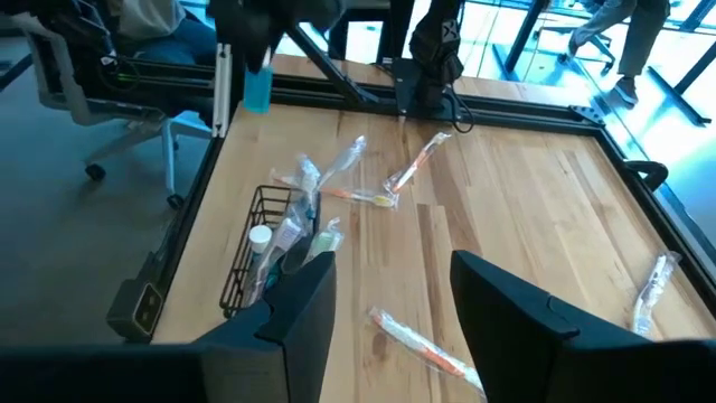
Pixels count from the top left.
What side-to-side motion aligns the claw with the white cap at (260, 234)?
Options: left 12.0 cm | right 12.0 cm
left 12.0 cm
What is the projected distance from the fingertips to the white cap at (260, 234) along the approach direction?
Options: 24.0 cm | 44.4 cm | 13.0 cm
24.0 cm
